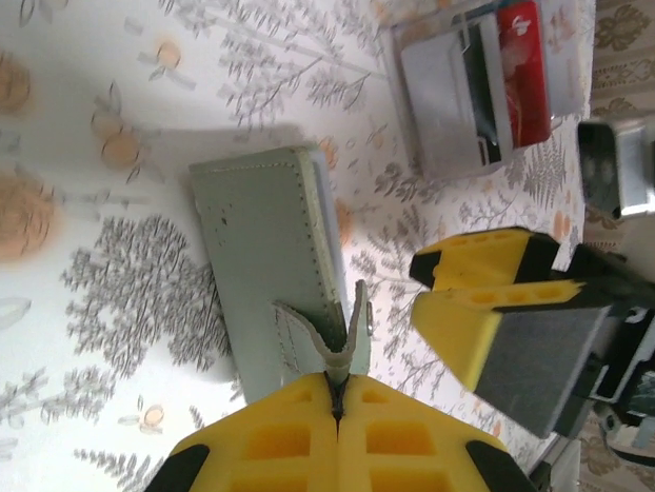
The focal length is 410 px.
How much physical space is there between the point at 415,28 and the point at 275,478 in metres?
0.273

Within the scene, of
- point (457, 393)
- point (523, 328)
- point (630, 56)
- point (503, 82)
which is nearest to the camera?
point (523, 328)

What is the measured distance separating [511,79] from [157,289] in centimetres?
24.2

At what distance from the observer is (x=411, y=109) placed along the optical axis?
0.268 m

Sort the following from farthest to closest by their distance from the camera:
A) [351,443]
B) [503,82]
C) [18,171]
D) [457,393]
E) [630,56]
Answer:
[630,56], [457,393], [503,82], [18,171], [351,443]

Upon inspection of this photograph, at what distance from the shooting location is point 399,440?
0.233 ft

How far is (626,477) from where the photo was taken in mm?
659

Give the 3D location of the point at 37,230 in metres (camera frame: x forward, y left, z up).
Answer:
(0.131, 0.093, 0.005)

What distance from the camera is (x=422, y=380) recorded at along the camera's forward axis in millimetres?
308

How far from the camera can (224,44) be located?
174 millimetres

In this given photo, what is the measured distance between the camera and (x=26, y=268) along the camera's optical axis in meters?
0.129

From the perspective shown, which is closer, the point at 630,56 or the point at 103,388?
the point at 103,388

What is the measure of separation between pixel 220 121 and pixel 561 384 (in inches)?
6.68

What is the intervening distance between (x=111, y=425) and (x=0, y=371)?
0.042 metres

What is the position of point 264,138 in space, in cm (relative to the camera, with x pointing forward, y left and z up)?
(19.2, 2.9, 5.0)

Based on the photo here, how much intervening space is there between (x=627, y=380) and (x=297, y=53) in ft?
0.655

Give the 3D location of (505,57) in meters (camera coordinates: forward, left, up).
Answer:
(0.255, -0.112, 0.118)

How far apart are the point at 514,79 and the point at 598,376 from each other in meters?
0.190

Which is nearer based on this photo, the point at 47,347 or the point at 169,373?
the point at 47,347

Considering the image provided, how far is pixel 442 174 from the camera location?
27.7cm

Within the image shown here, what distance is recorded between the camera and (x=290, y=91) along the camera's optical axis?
20.1 cm

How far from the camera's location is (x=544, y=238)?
0.215m

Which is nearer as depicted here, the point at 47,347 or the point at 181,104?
the point at 47,347
